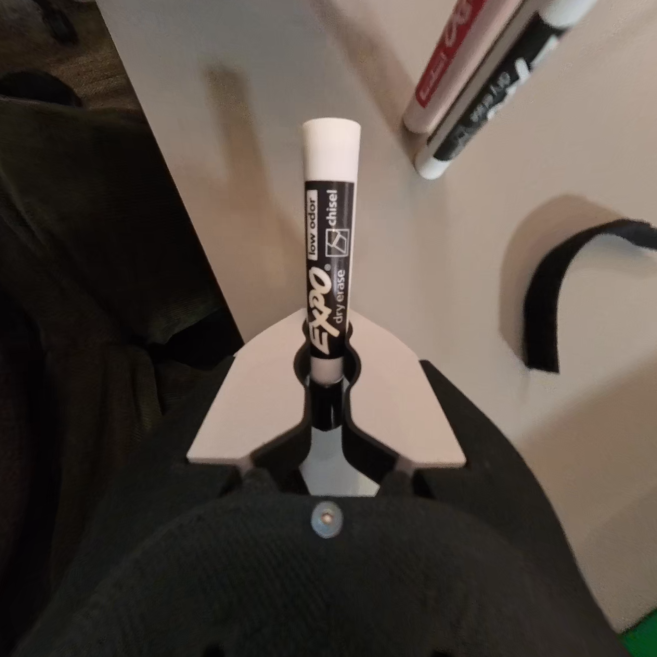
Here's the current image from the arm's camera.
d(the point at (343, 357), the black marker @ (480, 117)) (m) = 0.114
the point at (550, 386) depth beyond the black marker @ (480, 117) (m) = 0.052
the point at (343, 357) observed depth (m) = 0.116
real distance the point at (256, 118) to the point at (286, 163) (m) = 0.029
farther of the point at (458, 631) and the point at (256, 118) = point at (256, 118)
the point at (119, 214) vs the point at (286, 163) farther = point at (119, 214)
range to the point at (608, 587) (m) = 0.169
